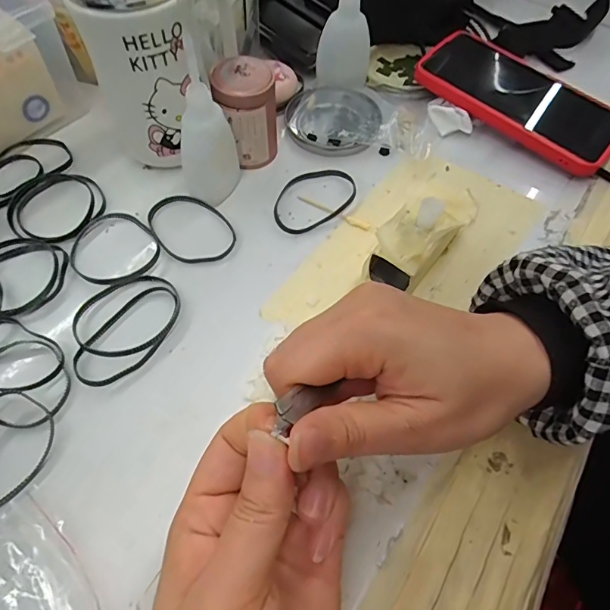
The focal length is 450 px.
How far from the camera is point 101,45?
0.272 m

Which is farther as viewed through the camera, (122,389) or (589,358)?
(122,389)

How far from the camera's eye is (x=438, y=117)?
0.378 m

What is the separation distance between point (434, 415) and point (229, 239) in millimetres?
196

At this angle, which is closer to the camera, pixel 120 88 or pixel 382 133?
pixel 120 88

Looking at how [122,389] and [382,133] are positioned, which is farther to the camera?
[382,133]

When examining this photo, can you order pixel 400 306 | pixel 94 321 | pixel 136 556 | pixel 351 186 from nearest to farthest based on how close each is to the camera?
1. pixel 400 306
2. pixel 136 556
3. pixel 94 321
4. pixel 351 186

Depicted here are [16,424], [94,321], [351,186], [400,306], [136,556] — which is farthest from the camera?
[351,186]

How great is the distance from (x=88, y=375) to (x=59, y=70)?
0.254 m

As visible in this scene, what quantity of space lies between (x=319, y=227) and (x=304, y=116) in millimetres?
121

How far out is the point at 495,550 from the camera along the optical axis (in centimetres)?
22.1

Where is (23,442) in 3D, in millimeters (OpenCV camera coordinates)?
(-151, 74, 243)

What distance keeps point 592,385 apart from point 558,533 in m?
0.095

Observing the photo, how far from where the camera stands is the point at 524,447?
0.248 m

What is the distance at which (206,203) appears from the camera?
0.330m

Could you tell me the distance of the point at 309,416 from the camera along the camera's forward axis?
0.160 meters

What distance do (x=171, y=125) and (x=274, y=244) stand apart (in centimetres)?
10.9

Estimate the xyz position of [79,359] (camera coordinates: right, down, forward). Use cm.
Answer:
(-13.1, 3.2, 26.4)

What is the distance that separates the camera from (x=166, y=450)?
24.3 cm

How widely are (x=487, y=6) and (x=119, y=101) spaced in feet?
1.420

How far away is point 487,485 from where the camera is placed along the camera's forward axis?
0.238 m

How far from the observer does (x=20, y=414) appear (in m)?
0.252

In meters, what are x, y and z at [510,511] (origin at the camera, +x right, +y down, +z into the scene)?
(0.105, 0.105, 0.232)
